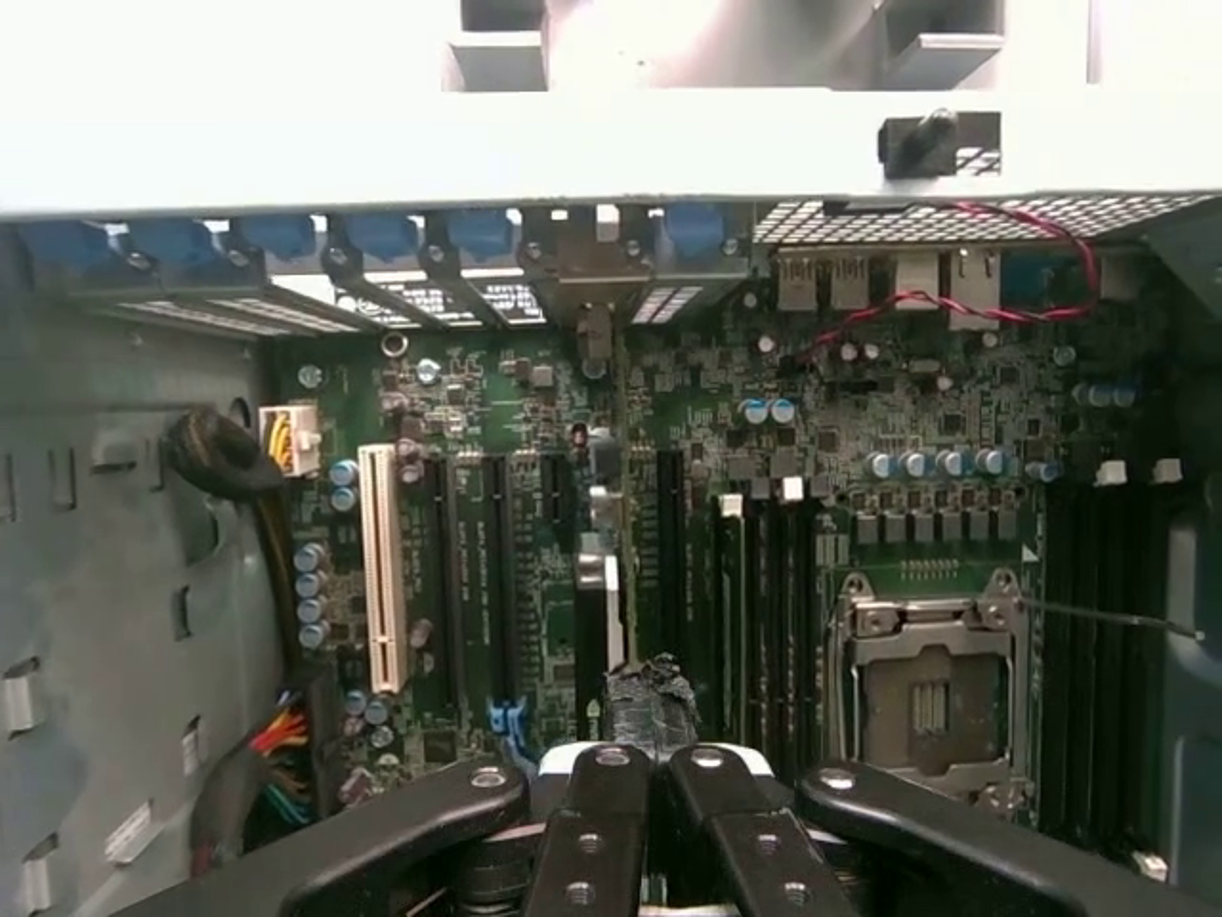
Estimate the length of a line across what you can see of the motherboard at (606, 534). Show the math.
Actual size: about 27.5 cm
Edges: (294, 530), (1046, 540)
Size in pixels = sqrt((1046 - 294)^2 + (540 - 530)^2) = 752 px
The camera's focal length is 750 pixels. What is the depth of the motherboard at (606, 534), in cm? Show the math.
Depth = focal length * actual size / size in pixels = 750 * 27.5 / 752 = 27.4 cm
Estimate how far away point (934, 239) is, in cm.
22.9
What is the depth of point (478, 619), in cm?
27.3
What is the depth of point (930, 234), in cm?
22.1
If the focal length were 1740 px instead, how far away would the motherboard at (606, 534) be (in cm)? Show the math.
Depth = focal length * actual size / size in pixels = 1740 * 27.5 / 752 = 63.6 cm
